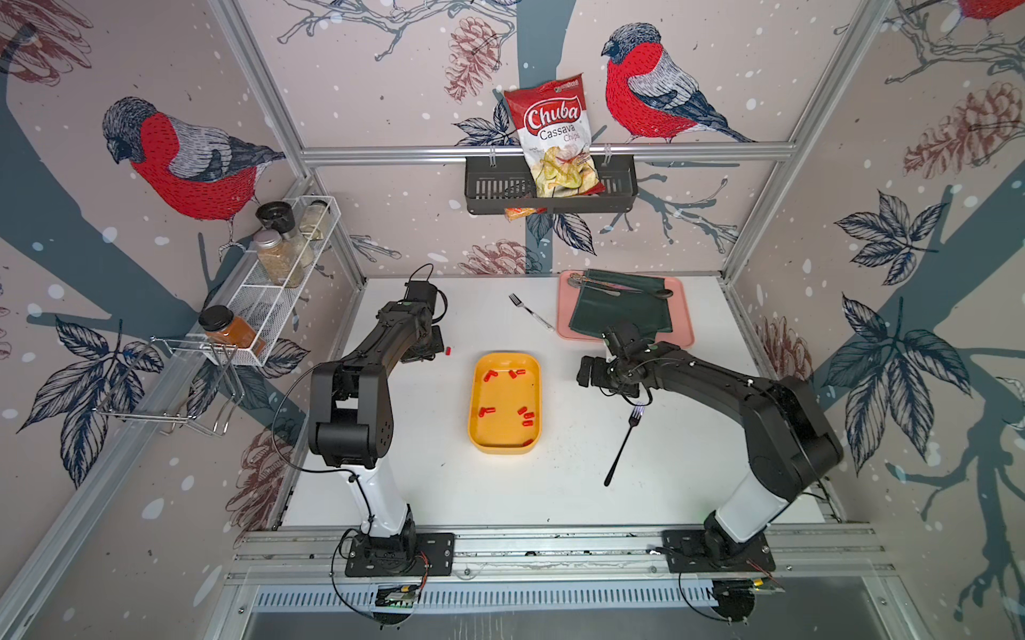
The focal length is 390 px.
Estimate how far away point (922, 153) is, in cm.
66.0
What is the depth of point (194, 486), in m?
0.664
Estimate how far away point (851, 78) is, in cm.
80.5
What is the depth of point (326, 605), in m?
0.706
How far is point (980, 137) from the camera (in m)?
0.576
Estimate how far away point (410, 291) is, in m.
0.791
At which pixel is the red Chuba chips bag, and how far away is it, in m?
(552, 118), 0.830 m
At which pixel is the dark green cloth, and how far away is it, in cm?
(596, 311), 114.9 cm
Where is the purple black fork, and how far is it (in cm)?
(637, 414), 92.8 cm
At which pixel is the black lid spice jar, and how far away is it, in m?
(278, 215), 0.748 m
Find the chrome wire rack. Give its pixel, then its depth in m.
(173, 385), 0.583 m
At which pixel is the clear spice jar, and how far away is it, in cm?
(315, 215), 87.7 cm
